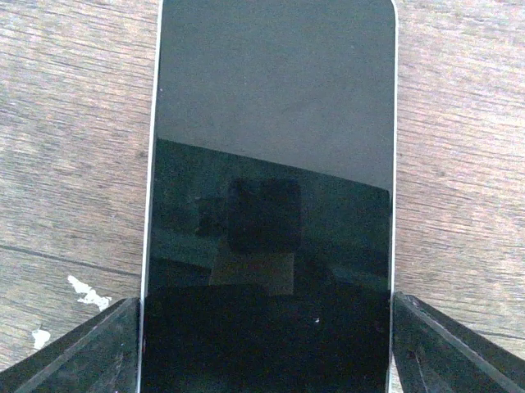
Q1. From fingertips to the phone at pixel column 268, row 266, what's the distance?
A1. 17 mm

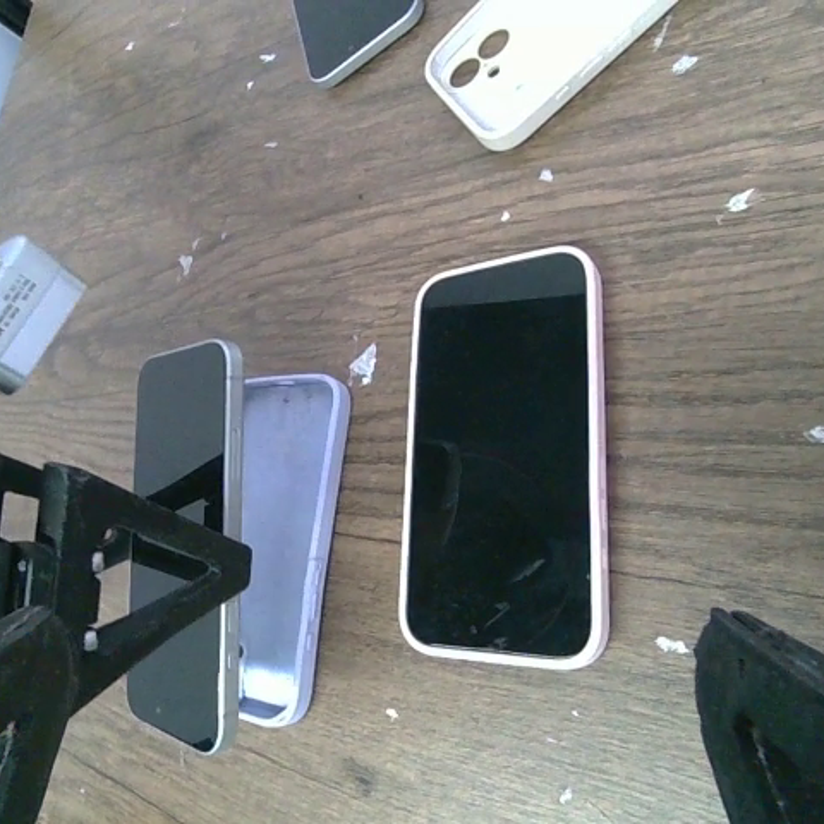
Q2. From fingertips to the case at pixel column 297, row 412, what's the distance?
A2. 231 mm

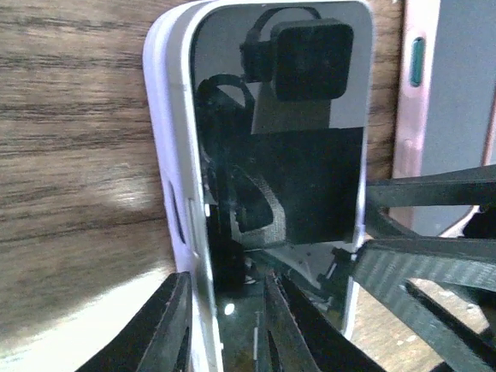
Q3. From fingertips to the phone at pixel column 257, row 81, what's the distance?
A3. 58 mm

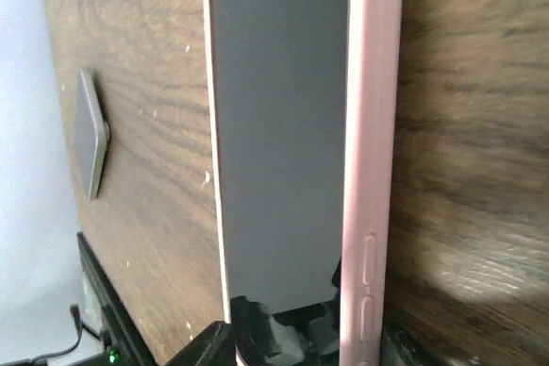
Q4. From fingertips to the pink-cased phone at pixel column 375, row 6, what's the distance?
A4. 78 mm

